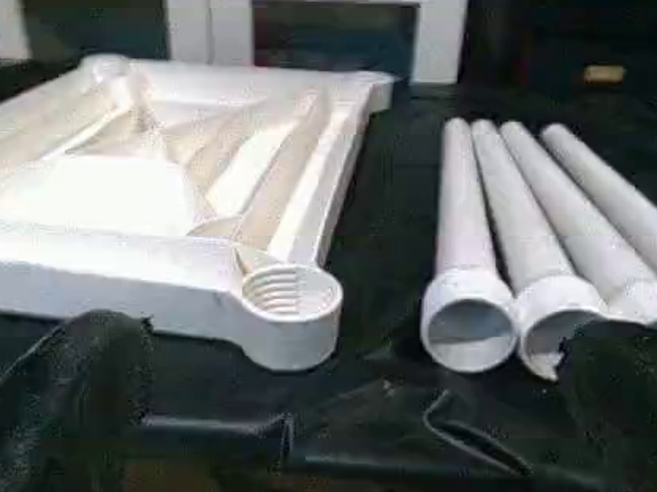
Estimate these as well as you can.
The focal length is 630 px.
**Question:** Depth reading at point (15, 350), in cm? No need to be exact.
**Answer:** 38

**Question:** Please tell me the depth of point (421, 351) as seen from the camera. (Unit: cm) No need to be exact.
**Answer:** 40

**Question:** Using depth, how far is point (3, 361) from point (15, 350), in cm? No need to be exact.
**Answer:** 1

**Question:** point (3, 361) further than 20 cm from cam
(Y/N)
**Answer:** Y.

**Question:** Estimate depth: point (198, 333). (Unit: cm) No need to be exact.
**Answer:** 40

